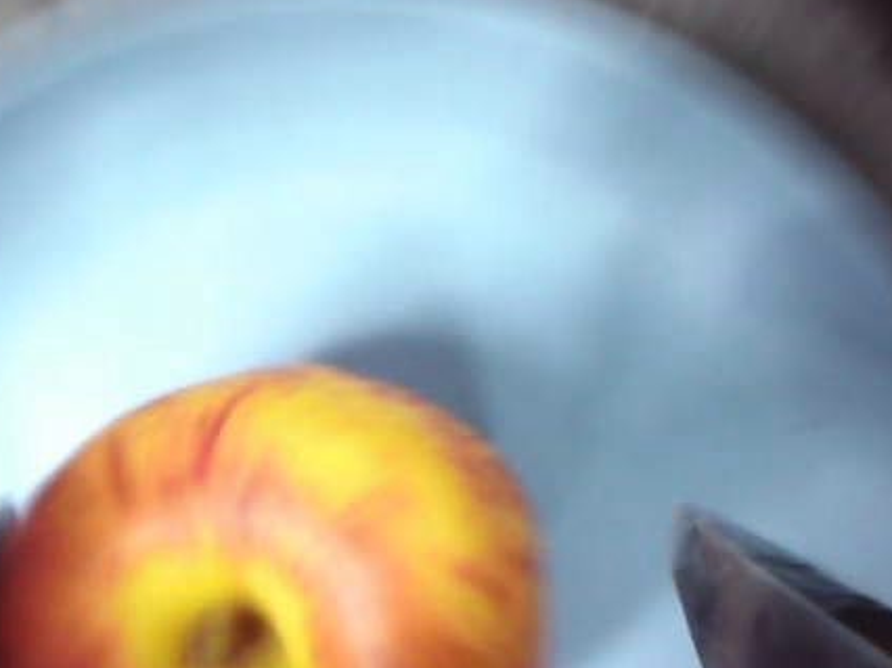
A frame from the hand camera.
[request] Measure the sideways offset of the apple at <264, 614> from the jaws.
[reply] 1.0 cm to the left
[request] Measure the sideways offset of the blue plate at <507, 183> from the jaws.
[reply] 2.4 cm to the right
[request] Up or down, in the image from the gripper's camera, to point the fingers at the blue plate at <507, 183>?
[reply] Up
